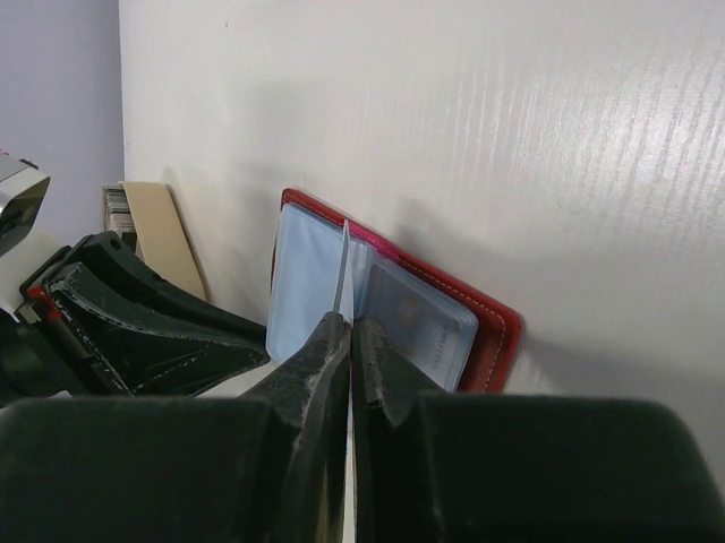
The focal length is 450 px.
Q1. What's the range from the camera to the point at (249, 470) (cm)?
A1. Depth: 3.0 centimetres.

Q2. Please report the distance between the lens and the point at (169, 380). (Unit: cm)
A2. 26.1 centimetres.

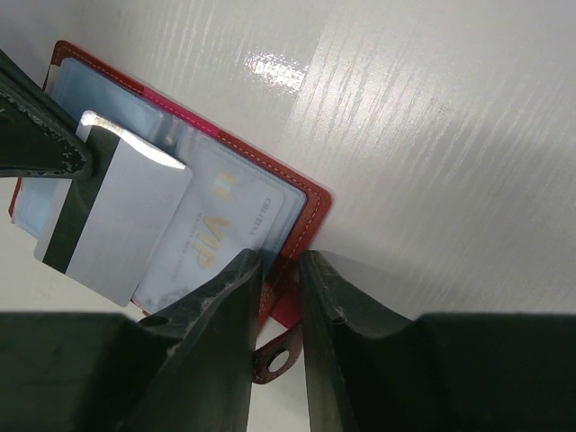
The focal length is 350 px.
Q3. What's the range from the camera to the point at (202, 251) (cm)?
A3. Depth: 15.5 centimetres.

Q4. Please report the distance between the lens and the point at (297, 151). (Unit: cm)
A4. 14.3 centimetres.

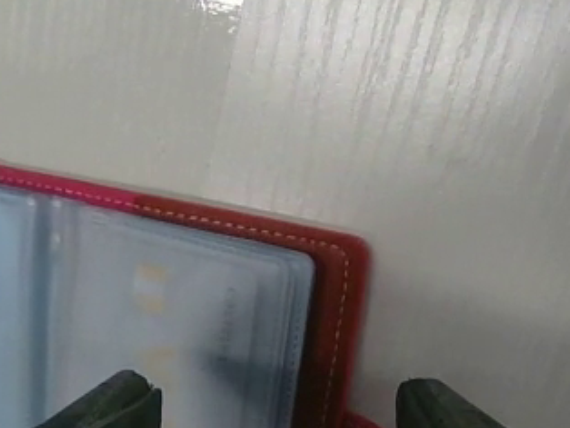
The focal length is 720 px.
Q5. What's the range from the camera to the point at (505, 325) (cm)?
A5. Depth: 14.8 centimetres.

Q6. Please report the distance between the lens and the point at (343, 252). (Unit: cm)
A6. 15.5 centimetres.

